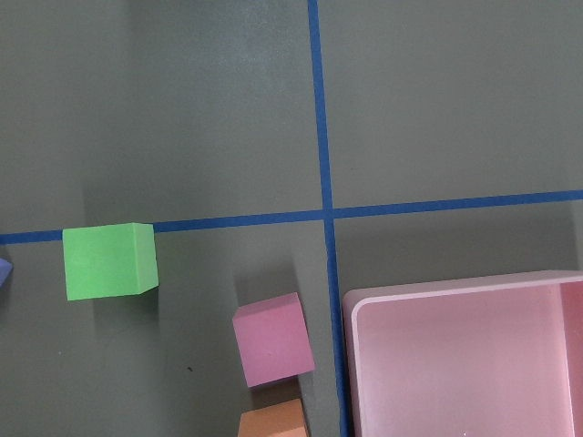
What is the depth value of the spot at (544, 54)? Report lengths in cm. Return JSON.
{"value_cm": 43.1}
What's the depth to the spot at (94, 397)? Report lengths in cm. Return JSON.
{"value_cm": 40.8}
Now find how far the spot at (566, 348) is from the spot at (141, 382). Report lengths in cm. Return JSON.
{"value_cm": 42.6}
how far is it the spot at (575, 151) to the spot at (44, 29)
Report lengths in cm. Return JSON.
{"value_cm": 54.8}
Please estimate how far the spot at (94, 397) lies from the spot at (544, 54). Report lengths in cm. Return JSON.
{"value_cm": 56.9}
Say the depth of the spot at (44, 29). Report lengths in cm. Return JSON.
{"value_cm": 41.1}
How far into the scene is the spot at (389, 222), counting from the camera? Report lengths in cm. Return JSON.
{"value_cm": 42.2}
